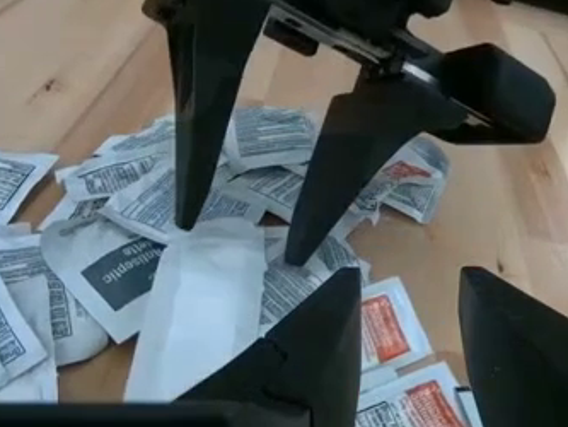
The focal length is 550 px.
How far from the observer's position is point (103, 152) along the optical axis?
0.253 meters

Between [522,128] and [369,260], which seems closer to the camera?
[522,128]

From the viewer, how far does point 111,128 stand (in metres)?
0.270

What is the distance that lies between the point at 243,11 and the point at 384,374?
123 mm

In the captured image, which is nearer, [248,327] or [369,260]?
[248,327]

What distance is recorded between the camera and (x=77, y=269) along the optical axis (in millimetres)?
193

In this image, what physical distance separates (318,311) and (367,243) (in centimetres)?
15.2

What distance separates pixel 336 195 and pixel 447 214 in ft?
0.293

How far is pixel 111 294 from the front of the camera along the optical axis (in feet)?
0.621

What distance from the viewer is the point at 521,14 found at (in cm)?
50.0

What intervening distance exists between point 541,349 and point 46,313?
0.152 meters

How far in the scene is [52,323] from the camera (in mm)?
178

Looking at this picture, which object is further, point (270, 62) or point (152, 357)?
point (270, 62)

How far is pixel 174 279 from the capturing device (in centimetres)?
19.8

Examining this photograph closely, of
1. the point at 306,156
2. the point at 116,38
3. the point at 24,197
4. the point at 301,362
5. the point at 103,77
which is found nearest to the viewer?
the point at 301,362

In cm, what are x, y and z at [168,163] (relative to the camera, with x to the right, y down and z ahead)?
(-4.6, -2.0, 23.2)

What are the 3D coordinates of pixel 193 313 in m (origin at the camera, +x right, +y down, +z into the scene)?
(-0.029, 0.033, 0.190)

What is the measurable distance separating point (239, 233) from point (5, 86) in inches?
5.90

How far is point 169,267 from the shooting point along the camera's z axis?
199 mm

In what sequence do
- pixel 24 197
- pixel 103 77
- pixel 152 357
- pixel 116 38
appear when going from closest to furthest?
pixel 152 357
pixel 24 197
pixel 103 77
pixel 116 38

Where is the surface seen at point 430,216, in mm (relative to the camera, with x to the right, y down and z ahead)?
(68, 1, 251)

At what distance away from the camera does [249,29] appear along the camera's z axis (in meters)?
0.169

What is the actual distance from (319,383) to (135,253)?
5.85 inches
